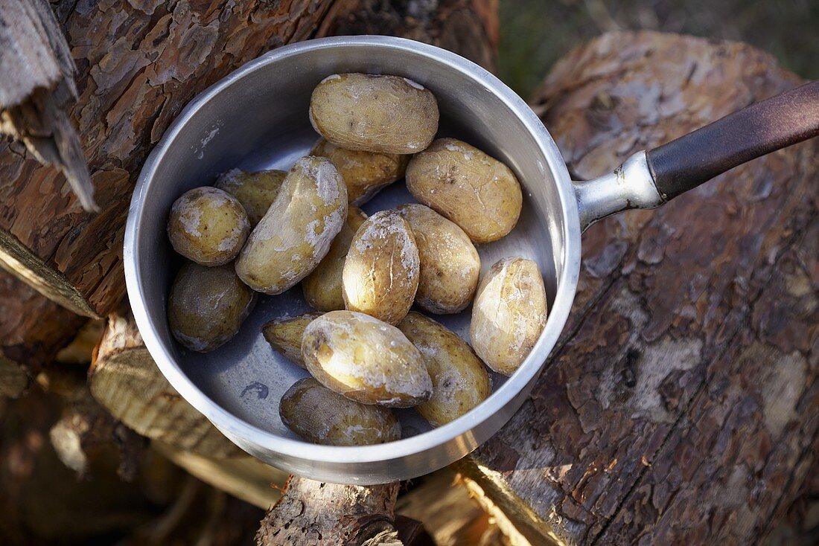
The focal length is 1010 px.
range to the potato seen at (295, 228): 17 inches.
